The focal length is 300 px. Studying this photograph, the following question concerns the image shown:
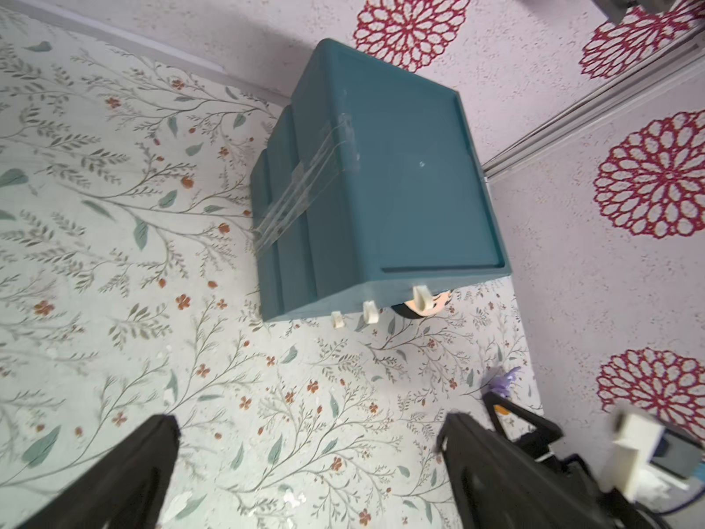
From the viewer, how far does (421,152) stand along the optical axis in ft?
0.94

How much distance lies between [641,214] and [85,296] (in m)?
0.90

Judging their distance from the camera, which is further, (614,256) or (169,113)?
(614,256)

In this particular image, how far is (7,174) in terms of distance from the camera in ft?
0.86

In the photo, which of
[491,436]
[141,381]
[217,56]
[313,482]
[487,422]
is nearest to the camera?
[491,436]

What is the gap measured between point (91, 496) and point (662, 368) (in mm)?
821

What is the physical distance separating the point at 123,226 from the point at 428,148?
1.124 feet

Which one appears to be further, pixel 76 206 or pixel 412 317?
pixel 412 317

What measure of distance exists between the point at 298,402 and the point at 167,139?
36.8 cm

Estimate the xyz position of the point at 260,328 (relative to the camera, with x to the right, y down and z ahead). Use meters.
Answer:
(-0.122, 0.077, 0.372)

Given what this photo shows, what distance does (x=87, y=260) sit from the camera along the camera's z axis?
0.936 feet

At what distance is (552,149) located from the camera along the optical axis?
0.76 metres

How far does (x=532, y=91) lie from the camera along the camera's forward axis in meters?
0.64

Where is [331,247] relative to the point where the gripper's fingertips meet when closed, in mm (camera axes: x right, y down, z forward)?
(-7, -63, 149)

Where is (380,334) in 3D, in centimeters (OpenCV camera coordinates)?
(4.0, 10.4, 47.6)

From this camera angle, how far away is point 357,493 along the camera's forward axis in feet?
1.27

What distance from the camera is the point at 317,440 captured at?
0.38 m

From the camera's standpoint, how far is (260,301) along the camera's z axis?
383 mm

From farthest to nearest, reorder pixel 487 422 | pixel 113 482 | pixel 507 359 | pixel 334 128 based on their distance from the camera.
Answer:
pixel 507 359, pixel 487 422, pixel 334 128, pixel 113 482

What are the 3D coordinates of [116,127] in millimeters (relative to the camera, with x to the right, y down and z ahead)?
(-295, -161, 336)

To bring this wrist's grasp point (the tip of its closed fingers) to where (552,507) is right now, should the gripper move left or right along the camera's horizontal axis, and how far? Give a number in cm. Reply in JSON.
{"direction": "right", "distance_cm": 5.0}

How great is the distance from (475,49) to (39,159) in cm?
64.2

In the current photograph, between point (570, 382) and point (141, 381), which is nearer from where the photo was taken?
point (141, 381)

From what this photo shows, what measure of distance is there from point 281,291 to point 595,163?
735 mm

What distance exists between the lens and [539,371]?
2.493 feet

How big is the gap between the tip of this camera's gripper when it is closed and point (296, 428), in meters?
0.31

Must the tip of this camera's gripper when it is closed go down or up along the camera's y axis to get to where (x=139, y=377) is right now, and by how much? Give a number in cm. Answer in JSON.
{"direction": "down", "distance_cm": 6.2}
